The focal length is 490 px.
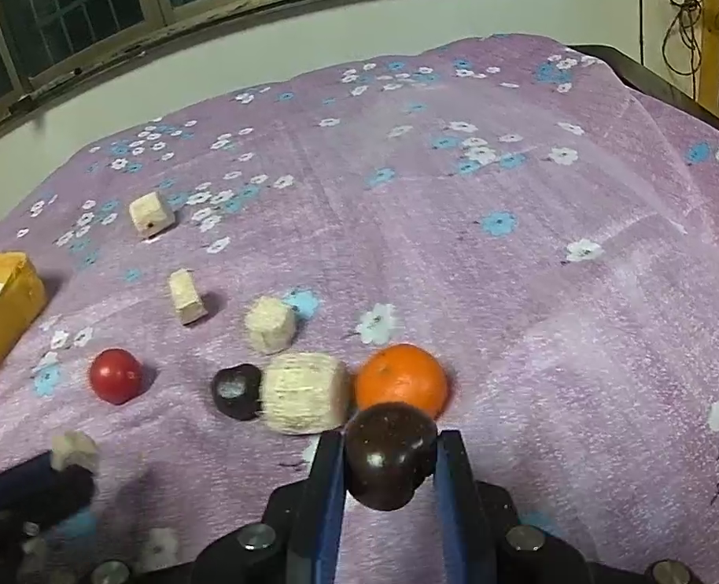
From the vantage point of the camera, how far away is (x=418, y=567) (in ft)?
0.445

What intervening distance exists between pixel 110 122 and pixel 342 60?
2.466 feet

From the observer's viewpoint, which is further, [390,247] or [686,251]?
[390,247]

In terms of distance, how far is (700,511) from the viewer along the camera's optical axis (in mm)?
114

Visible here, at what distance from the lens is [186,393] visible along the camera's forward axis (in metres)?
0.221

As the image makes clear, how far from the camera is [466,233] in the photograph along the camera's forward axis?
260 mm

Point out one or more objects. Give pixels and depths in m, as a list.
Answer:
- dark plum (390, 454): 0.107 m

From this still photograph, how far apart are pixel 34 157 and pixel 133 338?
160.8 cm

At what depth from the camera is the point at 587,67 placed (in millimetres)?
413

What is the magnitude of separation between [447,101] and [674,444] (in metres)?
0.382

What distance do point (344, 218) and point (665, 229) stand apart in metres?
0.192

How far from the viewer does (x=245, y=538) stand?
0.074m

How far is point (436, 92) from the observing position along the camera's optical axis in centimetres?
46.3

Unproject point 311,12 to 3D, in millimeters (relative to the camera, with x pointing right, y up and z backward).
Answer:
(-134, 740, -1125)

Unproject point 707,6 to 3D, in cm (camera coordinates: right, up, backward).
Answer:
(93.8, 81.9, -90.5)

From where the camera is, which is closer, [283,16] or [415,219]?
[415,219]

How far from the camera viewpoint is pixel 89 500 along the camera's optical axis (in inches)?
6.24

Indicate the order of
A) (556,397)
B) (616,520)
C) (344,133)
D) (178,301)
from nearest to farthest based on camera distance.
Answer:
(616,520), (556,397), (178,301), (344,133)
